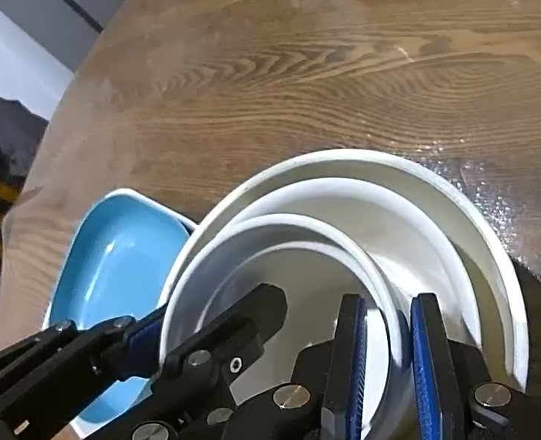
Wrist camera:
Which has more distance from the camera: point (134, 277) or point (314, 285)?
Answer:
Point (134, 277).
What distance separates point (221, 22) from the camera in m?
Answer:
Roughly 0.371 meters.
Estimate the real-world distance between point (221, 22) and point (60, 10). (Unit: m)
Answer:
Roughly 1.347 meters.
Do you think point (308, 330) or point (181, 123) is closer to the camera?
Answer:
Point (308, 330).
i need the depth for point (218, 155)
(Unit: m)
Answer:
Roughly 0.296 meters.
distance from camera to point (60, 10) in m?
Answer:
Roughly 1.378 meters.
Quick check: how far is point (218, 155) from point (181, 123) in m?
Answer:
Roughly 0.060 meters.
